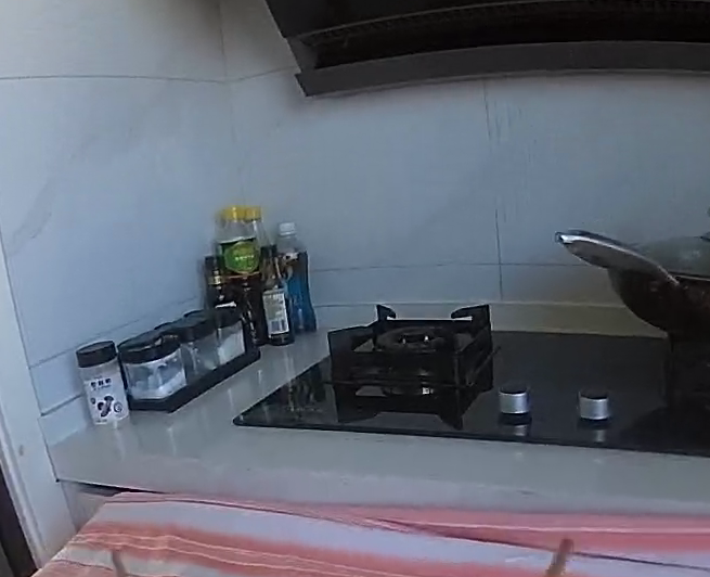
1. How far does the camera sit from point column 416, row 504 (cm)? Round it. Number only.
58
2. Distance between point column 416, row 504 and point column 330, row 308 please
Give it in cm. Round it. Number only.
70
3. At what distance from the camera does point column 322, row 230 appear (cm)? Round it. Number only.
123
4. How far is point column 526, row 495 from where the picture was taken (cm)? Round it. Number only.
55
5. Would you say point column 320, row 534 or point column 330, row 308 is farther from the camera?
point column 330, row 308
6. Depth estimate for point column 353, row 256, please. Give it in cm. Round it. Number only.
122
